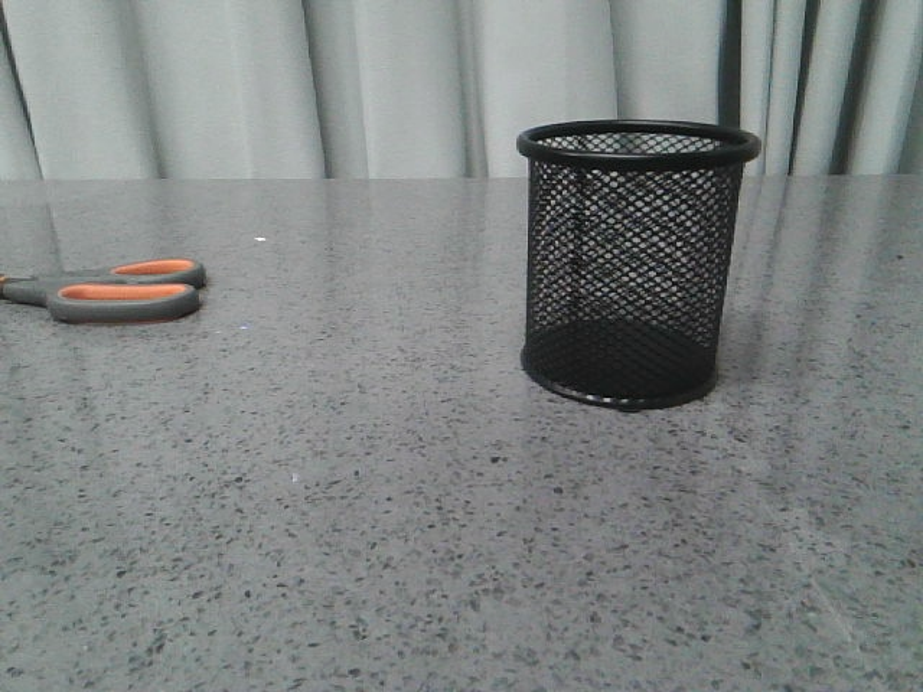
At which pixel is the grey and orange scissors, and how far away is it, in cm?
(130, 291), 37.1 cm
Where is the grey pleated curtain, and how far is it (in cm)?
(90, 88), 63.7 cm
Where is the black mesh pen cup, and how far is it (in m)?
(630, 254), 0.249 m
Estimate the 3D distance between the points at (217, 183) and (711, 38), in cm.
49.2
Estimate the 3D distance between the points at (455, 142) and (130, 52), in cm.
30.3
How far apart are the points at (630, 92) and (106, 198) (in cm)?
51.0
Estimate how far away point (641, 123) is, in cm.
69.7
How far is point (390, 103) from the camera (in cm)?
64.4
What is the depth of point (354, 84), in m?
0.678
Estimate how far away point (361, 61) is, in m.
0.650
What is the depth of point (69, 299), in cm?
36.5
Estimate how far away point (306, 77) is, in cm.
64.4
